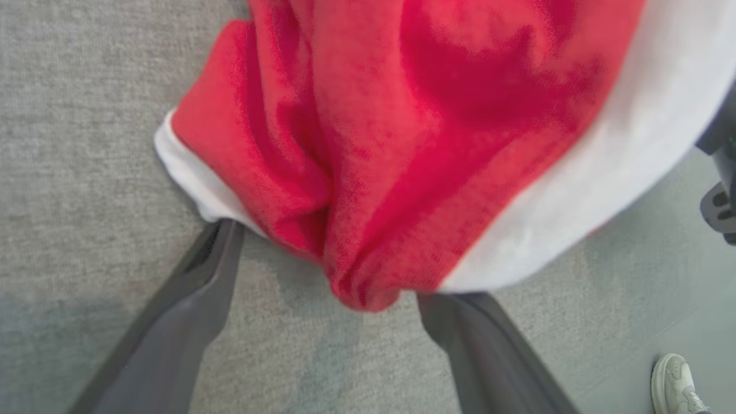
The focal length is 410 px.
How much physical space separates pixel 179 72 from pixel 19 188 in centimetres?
4.3

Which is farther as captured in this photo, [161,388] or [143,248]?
[143,248]

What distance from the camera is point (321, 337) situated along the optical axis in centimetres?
11.1

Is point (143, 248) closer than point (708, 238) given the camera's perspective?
Yes

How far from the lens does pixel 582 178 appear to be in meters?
0.066

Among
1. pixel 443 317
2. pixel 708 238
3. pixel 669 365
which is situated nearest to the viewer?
pixel 443 317

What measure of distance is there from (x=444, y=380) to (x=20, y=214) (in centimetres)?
13.2

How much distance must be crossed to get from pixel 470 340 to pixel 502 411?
13mm

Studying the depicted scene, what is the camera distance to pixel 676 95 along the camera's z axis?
2.46 inches

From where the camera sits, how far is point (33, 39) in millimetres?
72

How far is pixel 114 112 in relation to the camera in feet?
0.264

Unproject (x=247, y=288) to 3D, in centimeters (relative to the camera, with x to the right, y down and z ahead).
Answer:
(-3.0, 2.1, 9.8)

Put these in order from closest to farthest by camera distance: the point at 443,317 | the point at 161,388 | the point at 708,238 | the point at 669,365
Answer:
the point at 161,388 < the point at 443,317 < the point at 708,238 < the point at 669,365

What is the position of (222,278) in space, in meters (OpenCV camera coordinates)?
(-0.030, 0.015, 0.079)

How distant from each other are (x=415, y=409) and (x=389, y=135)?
101 mm

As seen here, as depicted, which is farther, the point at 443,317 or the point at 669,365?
the point at 669,365

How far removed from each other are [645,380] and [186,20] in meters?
1.114

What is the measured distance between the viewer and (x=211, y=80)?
87mm

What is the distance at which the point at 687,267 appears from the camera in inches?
11.57

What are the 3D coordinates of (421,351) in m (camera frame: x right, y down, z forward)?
(0.017, 0.047, 0.135)

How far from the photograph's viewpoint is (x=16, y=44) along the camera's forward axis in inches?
2.75

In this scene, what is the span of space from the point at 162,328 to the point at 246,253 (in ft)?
0.117

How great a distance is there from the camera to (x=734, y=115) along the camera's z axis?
15.2 cm
